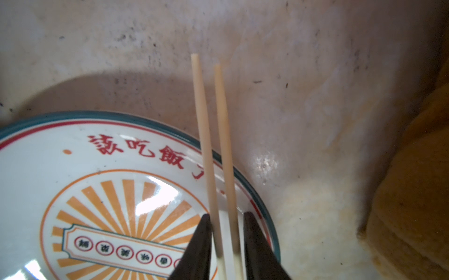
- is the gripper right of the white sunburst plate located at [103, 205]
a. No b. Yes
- b
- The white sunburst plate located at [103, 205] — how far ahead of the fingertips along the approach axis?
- 0.5 inches.
